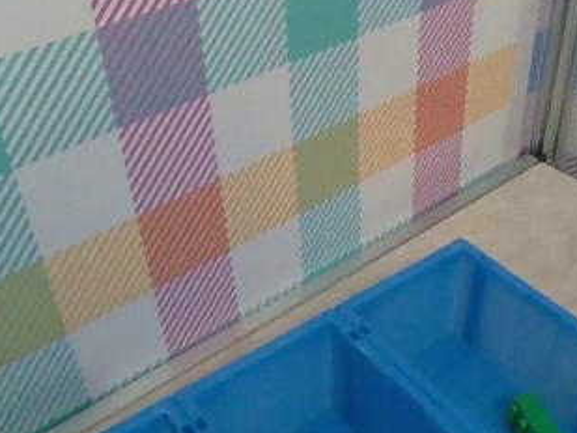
Q: If you measured straight from the spot at pixel (400, 223) to the spot at pixel (527, 25) with a ruler, what would you get?
A: 291 mm
Q: Calculate the distance from the spot at pixel (116, 139) to the spot at pixel (497, 280).
A: 357 mm
Q: Estimate the distance between the camera and the spot at pixel (286, 361).
A: 605 mm
Q: depth from camera for the spot at pixel (400, 223)
A: 911 mm
Q: Compared with the spot at pixel (249, 290), is the spot at pixel (497, 280) farther from the camera?
A: no
Q: Given the spot at pixel (116, 139) and the spot at pixel (521, 165), return the one farther from the camera.
A: the spot at pixel (521, 165)
Q: How far off is the spot at pixel (527, 25) from whoever took this picture?
A: 893 mm
Q: Calculate the distance from the spot at pixel (286, 361) to the spot at pixel (521, 165).
A: 541 mm
